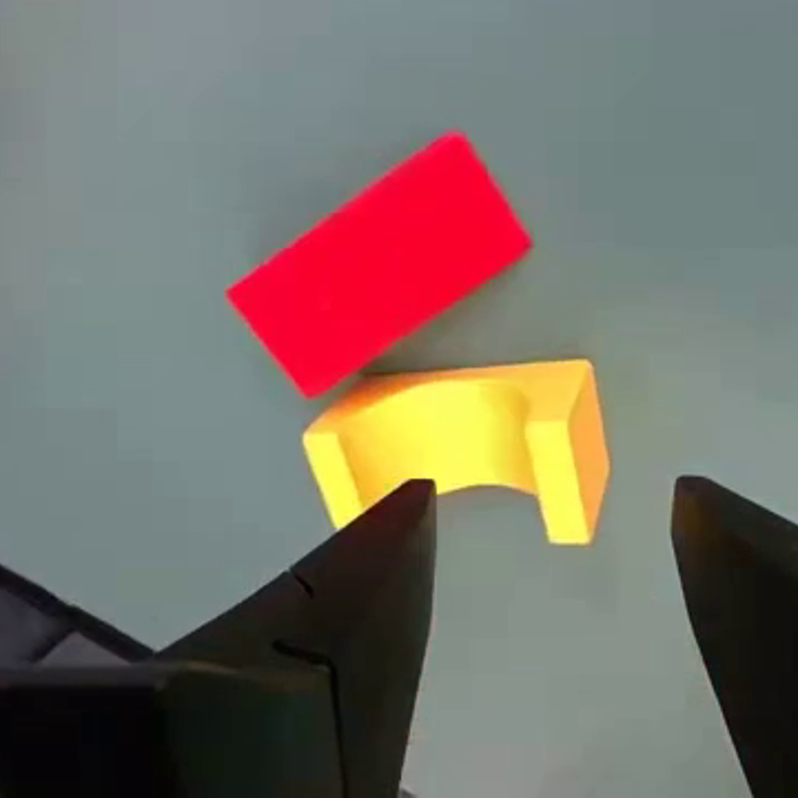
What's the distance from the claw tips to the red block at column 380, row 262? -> 3 inches away.
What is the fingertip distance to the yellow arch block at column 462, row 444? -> It's 2 inches.
